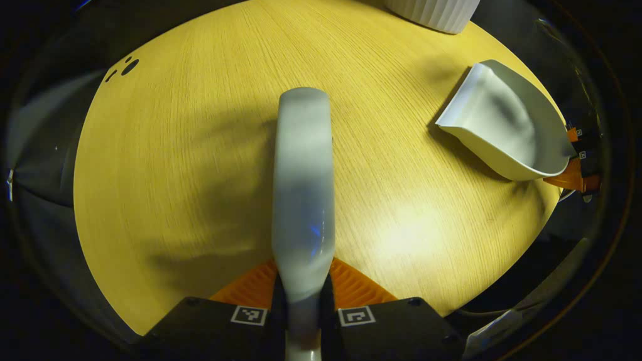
(1) I want to know how far the round wooden table seen at (x=200, y=144) is from the camera. Measure in cm. Digits only.
Solution: 16.2
(2) Need depth of the white broom seen at (x=303, y=188) from the camera. Measure in cm. Digits only.
Solution: 10.9
(3) Please tell me the depth of the point at (x=386, y=70) as seen from the camera. Measure in cm. Digits only.
Solution: 19.0
(4) Which object has the greater depth, the point at (x=318, y=298) or the point at (x=441, y=156)?
Solution: point at (x=441, y=156)
(5) Quick one: the point at (x=291, y=147) or the point at (x=159, y=211), which is farther out from the camera?
Solution: point at (x=159, y=211)
(6) Depth estimate for the point at (x=154, y=226), please. Measure in cm. Digits only.
Solution: 14.7
(7) Could you estimate how far the point at (x=205, y=209) is from the camera, in cm? Digits only.
Solution: 15.5
